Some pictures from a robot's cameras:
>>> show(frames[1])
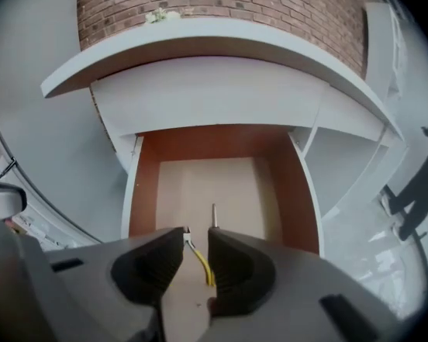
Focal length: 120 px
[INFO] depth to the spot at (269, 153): 278 mm
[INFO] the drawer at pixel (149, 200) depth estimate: 200 mm
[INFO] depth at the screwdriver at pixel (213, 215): 236 mm
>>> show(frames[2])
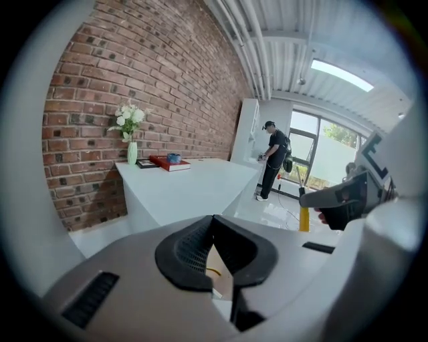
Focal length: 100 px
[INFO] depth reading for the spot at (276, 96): 2163 mm
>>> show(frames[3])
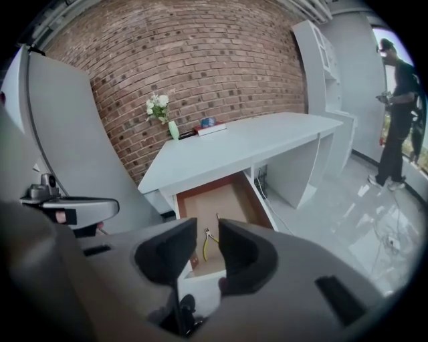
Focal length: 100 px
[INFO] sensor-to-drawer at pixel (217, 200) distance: 432 mm
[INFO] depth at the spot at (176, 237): 69 mm
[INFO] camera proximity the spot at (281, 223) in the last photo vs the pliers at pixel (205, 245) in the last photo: the pliers at pixel (205, 245) in the last photo
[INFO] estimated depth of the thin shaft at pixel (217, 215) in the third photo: 394 mm
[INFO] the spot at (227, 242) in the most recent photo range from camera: 81 mm
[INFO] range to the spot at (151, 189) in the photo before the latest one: 316 mm
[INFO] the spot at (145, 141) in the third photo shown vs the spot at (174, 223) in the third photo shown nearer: the spot at (174, 223) in the third photo shown
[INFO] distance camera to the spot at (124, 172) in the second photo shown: 369 mm
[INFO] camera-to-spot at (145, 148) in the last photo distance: 691 mm
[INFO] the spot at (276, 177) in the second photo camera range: 2463 mm
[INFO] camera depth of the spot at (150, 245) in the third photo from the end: 59 mm
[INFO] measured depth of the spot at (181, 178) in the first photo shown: 267 mm
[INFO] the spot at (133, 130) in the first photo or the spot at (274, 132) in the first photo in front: the spot at (133, 130) in the first photo
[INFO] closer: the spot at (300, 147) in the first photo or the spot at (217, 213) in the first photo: the spot at (300, 147) in the first photo
